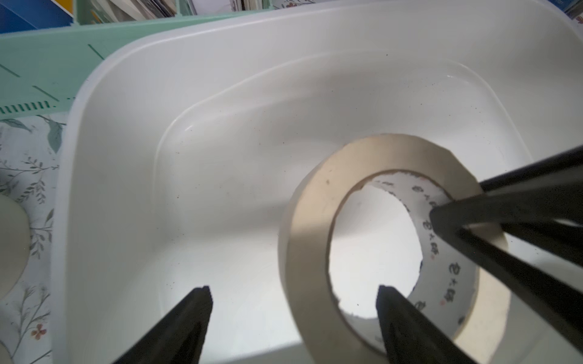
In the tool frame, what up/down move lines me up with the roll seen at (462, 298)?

0.021 m down.

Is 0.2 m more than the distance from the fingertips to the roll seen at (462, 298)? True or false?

True.

